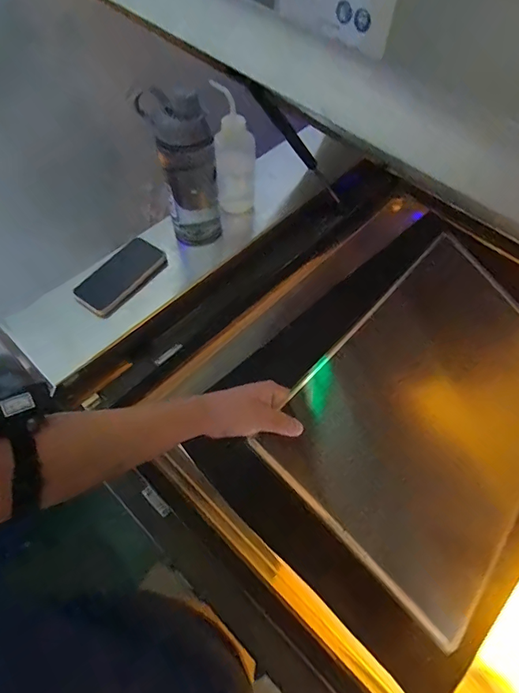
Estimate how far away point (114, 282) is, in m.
0.72
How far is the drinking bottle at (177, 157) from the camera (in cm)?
70.2
